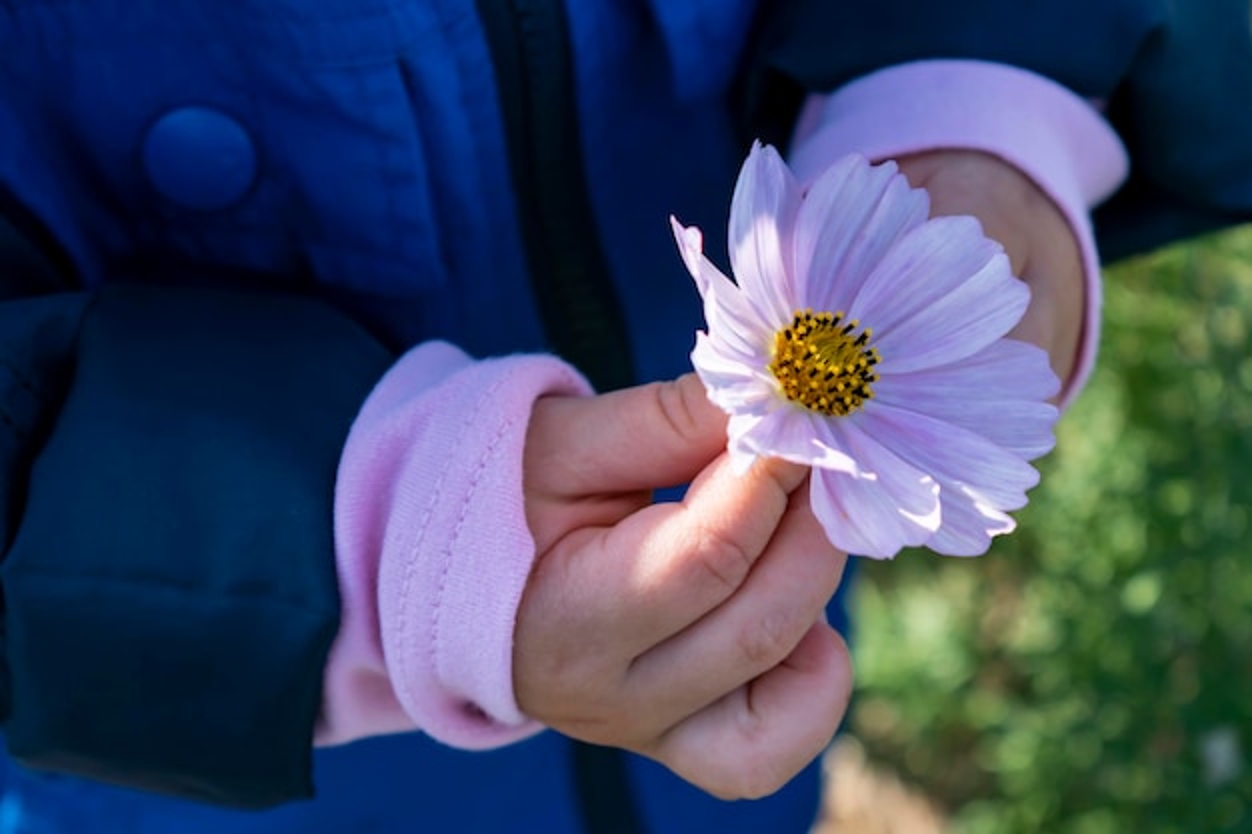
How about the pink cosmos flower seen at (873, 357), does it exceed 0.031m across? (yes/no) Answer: Yes.
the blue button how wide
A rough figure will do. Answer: 0.02m.
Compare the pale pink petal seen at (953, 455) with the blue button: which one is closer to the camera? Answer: The pale pink petal.
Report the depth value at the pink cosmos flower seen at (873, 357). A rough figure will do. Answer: 0.37m.
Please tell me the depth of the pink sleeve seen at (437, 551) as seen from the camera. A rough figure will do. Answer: 0.38m.
